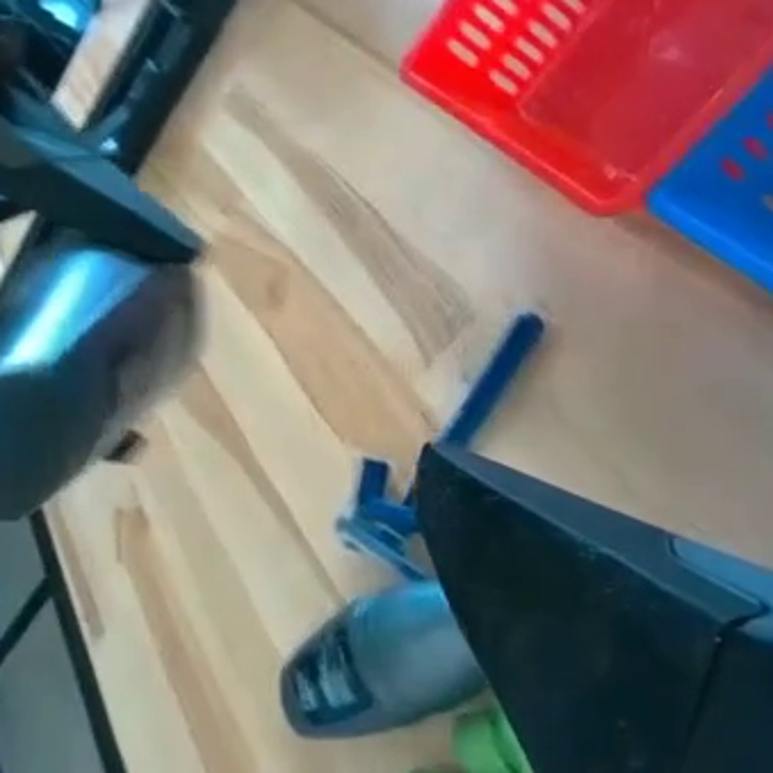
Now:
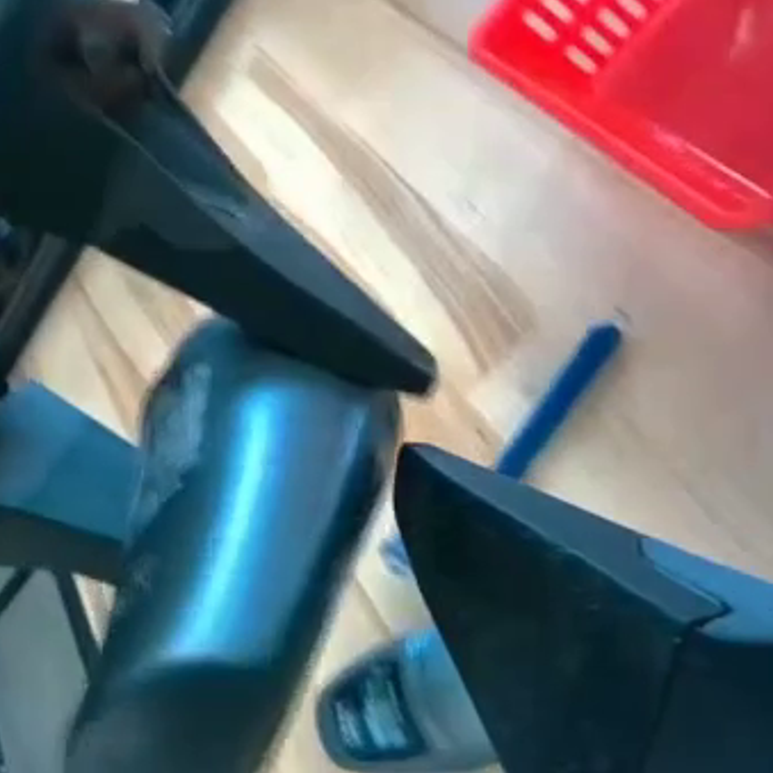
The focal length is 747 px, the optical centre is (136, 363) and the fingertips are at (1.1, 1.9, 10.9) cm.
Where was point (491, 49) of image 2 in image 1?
[420, 73]
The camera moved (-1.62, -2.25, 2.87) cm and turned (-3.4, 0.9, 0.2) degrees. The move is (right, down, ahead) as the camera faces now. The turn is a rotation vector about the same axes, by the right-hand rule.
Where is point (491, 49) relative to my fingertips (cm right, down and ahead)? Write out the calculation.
Match in image 1: (420, 73)
Lens distortion: small
Without the rotation = (420, 73) rotated by (3.4, -0.9, -0.2) degrees = (413, 22)
Shift in x = 413 - 491 = -78 px
Pixels from centre = 413 - 136 = 277 px
Depth = (focal length × move right - pixels from centre × move ahead) / shift = (747 × (-1.62) - 277 × 2.87) / (-78) = (-1210.14 - 794.99) / (-78) = -2005.13 / (-78) = 25.7 cm
Right of the camera ≈ 12.3 cm
Down from the camera ≈ -10.9 cm
From the fingertips = (right, down, depth) - fingertips = (12.3, -10.9, 25.7) - (1.1, 1.9, 10.9) = (11.2, -12.8, 14.8) cm
Between the fingers? no
